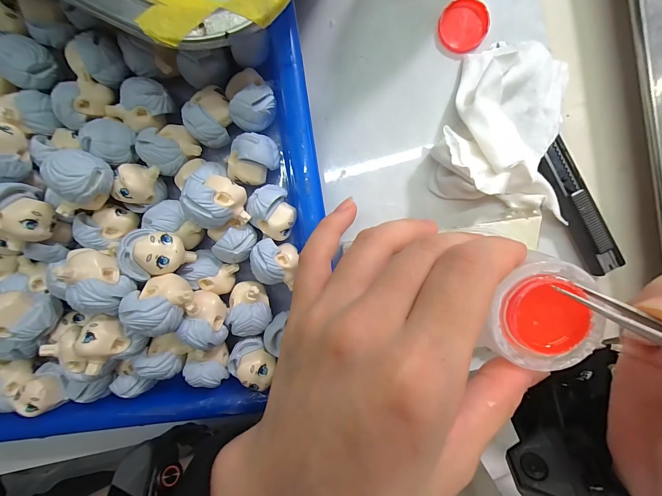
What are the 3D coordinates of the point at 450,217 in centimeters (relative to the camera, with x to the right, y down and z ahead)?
(7.0, -1.8, 16.8)

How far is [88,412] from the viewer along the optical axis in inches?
6.14

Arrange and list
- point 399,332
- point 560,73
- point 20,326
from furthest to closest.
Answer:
point 560,73
point 20,326
point 399,332

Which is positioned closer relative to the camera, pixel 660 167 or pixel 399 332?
pixel 399 332

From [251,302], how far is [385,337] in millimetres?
87

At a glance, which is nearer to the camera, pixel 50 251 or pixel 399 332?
pixel 399 332

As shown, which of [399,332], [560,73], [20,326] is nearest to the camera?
[399,332]

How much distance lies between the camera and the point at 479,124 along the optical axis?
0.141 meters

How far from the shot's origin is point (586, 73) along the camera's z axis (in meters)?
0.158

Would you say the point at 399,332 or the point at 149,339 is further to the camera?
the point at 149,339

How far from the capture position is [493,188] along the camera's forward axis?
140 mm

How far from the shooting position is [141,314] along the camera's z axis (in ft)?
0.385

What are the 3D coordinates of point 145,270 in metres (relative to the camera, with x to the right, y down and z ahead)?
(-0.083, 0.010, 0.129)

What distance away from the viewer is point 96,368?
12.8 cm

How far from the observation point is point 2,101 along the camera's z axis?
0.458ft

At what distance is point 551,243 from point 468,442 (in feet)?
0.417

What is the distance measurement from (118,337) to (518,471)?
0.687 ft

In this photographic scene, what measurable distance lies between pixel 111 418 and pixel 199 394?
4.9 centimetres

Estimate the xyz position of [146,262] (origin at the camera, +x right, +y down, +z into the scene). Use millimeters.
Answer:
(-79, 6, 124)

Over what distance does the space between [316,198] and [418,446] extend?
0.104 meters

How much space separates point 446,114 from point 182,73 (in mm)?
140

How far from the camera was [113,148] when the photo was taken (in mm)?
138

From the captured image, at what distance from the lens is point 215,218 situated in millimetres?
128
